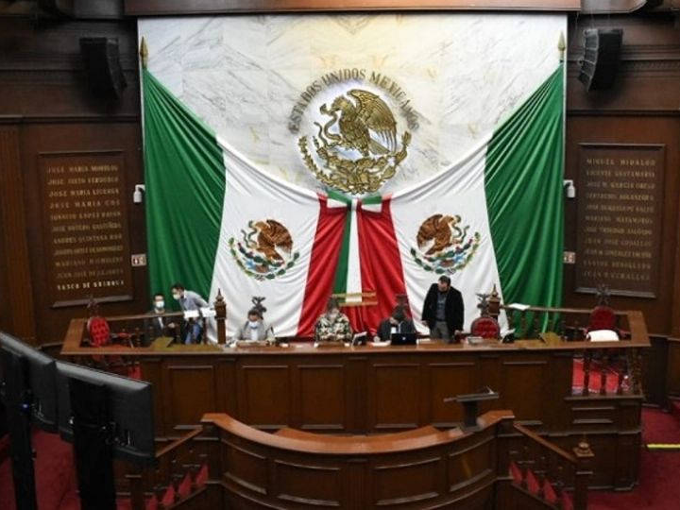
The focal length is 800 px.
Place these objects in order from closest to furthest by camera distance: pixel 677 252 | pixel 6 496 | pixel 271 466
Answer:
pixel 271 466, pixel 6 496, pixel 677 252

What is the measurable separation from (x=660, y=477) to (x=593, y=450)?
755 millimetres

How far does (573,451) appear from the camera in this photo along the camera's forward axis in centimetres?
700

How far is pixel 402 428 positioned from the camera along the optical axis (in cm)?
802

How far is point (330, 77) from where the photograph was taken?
997cm

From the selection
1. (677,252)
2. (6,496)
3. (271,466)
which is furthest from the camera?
(677,252)

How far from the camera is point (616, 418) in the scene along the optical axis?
7835mm

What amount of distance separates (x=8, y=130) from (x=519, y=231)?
634 centimetres

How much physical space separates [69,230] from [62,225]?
0.10m

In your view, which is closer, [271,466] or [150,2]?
[271,466]

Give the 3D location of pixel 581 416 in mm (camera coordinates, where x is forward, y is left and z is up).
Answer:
(7864, -2380, -1589)

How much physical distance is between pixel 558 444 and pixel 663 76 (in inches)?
185

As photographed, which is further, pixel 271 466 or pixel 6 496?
pixel 6 496

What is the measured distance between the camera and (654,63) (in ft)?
31.5

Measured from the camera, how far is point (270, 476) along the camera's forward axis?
21.1 ft

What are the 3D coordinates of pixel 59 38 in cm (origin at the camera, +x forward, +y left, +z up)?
(976, 337, 261)

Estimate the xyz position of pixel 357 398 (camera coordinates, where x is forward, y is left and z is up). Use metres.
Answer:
(8.01, -0.17, -1.43)

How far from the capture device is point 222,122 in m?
10.0

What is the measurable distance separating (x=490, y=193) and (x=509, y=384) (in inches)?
120

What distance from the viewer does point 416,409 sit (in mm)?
8006

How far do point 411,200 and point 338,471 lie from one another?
471cm

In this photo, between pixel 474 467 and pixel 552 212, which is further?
pixel 552 212

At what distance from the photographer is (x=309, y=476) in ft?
20.8
